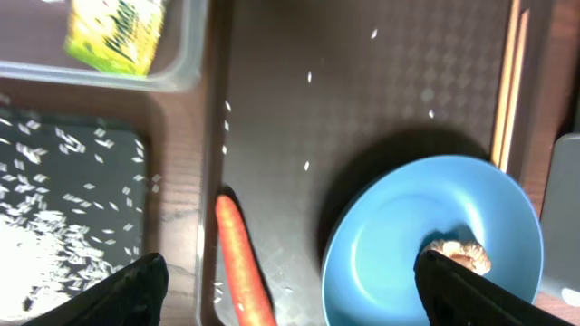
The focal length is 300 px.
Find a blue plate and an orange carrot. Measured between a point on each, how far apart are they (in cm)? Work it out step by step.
Blue plate: at (446, 196), depth ≈ 27.6 cm
Orange carrot: at (255, 312), depth ≈ 24.1 cm
Difference across the image ≈ 19.8 cm
Depth difference = 27.6 − 24.1 = 3.5 cm
Total distance = √(difference across the image² + depth difference²) = √(19.8² + 3.5²) = 20.1 cm
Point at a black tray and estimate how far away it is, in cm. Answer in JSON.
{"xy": [391, 105], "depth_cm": 26.5}
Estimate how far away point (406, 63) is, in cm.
26.3
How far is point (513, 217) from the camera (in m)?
0.259
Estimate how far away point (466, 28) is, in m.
0.268
